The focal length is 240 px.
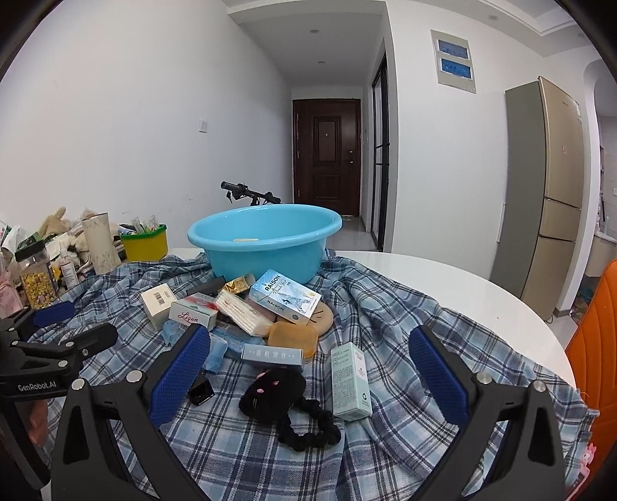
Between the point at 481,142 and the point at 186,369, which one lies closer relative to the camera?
the point at 186,369

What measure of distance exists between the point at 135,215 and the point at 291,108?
375.0 centimetres

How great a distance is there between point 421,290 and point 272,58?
3.243m

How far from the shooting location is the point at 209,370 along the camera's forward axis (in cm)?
23.9

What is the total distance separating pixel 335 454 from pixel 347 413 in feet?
0.136

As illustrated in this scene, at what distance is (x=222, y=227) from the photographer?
53.5 cm

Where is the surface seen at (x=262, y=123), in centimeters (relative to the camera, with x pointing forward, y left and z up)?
(233.1, 49.9, 150.5)

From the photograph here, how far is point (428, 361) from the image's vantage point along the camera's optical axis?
0.269 ft

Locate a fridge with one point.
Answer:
(539, 192)

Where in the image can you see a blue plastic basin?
[266, 240]

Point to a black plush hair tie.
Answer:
(275, 389)

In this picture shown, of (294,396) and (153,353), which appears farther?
(153,353)

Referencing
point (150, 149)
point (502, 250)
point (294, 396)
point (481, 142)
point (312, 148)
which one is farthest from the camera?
point (312, 148)

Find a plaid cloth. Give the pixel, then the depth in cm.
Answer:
[389,320], 30.5 cm

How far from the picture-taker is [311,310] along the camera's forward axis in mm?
310

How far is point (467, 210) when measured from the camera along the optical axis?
4.726 ft

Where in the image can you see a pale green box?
(350, 381)

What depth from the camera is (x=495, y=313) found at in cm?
33.5

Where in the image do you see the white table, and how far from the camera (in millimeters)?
(462, 296), 400 millimeters

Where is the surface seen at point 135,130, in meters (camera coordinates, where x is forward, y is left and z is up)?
(0.731, 0.758, 0.563)

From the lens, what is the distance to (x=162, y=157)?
958mm

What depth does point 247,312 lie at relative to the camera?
0.931ft

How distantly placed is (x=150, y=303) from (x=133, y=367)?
0.349 ft
